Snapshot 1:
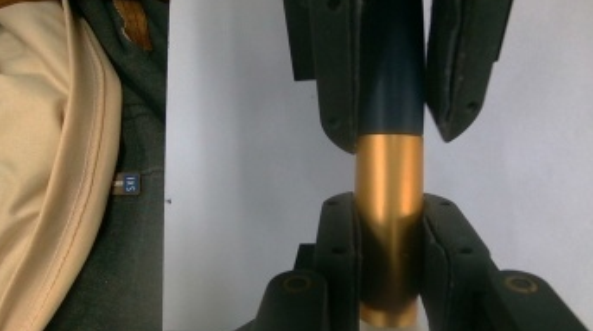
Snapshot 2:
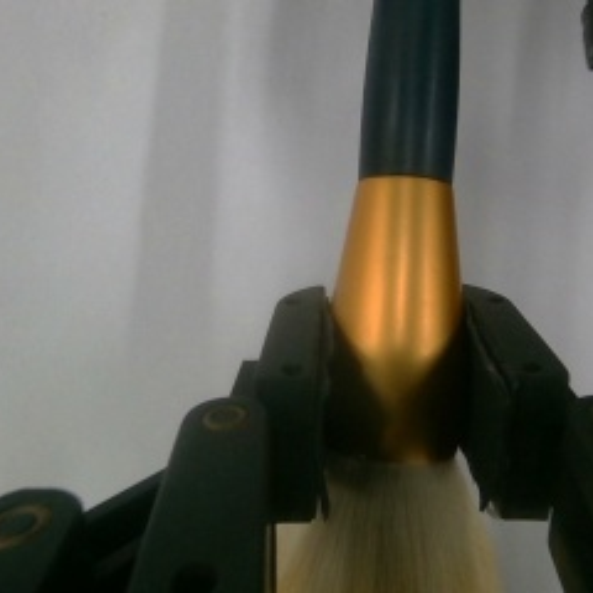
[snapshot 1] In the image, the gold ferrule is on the right.
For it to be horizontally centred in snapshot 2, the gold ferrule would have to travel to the left.
